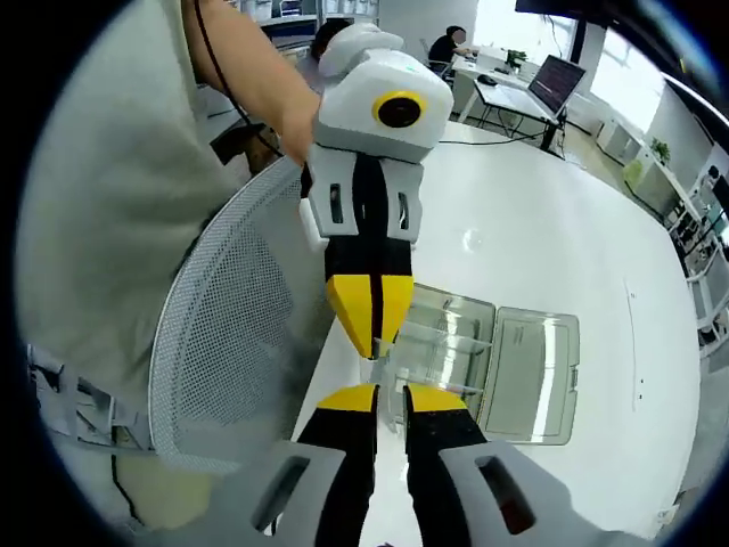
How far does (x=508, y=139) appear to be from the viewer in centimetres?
59.4

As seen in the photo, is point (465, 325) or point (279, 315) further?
point (465, 325)

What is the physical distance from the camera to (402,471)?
0.217m

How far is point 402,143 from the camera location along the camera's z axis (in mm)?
129

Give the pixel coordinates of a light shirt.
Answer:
[104,228]

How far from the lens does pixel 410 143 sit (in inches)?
5.11

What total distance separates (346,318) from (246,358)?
19.3 centimetres

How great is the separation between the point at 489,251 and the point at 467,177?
0.203 metres

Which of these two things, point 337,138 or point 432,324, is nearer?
point 337,138

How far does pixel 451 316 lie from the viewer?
1.036 ft

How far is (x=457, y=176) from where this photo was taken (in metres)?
0.472

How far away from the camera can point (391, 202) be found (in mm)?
146

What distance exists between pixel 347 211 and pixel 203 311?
0.614ft

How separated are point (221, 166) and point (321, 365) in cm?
26.7

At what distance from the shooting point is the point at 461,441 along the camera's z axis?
0.060 m

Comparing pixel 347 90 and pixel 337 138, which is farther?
pixel 337 138

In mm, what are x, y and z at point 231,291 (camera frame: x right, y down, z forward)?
(-164, 14, 224)

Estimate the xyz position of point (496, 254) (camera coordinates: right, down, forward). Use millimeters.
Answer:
(188, -38, 369)
